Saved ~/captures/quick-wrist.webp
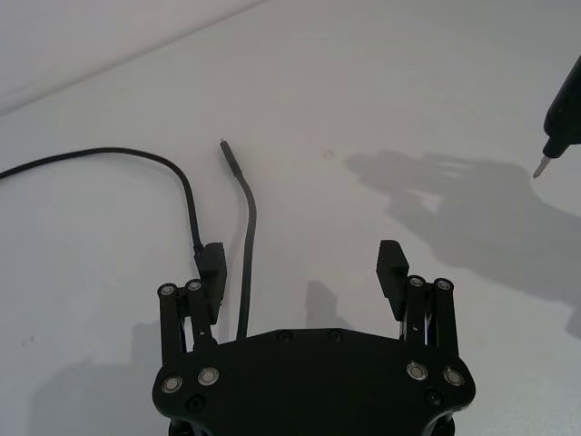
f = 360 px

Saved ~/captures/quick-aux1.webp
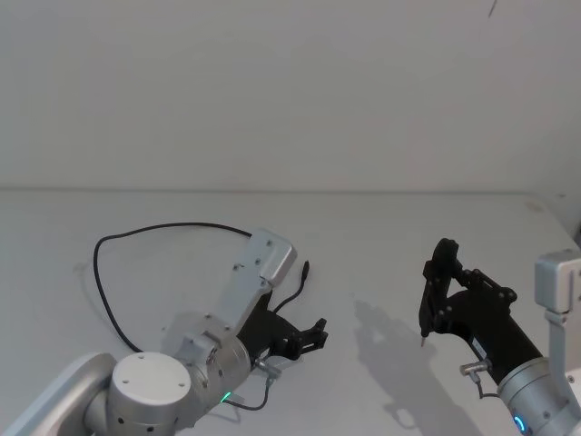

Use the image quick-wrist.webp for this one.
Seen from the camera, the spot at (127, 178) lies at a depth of 29.3 centimeters.
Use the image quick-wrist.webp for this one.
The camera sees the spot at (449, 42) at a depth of 42.1 centimeters.
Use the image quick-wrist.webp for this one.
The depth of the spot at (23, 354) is 20.7 centimeters.
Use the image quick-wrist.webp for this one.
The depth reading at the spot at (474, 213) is 26.0 centimeters.
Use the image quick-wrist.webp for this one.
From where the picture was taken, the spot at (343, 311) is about 22.2 centimeters away.
